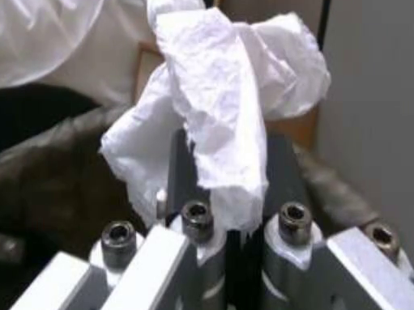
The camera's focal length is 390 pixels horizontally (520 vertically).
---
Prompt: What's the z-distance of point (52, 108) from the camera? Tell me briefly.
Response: Point (52, 108) sits about 0.865 m away.

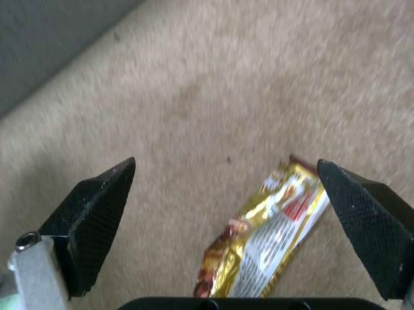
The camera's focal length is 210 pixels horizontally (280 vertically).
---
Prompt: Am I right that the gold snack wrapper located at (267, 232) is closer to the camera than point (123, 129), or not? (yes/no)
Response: yes

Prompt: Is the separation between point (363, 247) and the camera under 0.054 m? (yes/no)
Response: no

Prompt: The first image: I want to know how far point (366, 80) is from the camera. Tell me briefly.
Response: 0.959 m from the camera.

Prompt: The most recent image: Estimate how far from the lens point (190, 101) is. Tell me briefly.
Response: Roughly 0.261 m from the viewpoint.

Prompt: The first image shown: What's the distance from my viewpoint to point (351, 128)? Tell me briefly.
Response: Its depth is about 0.991 m.

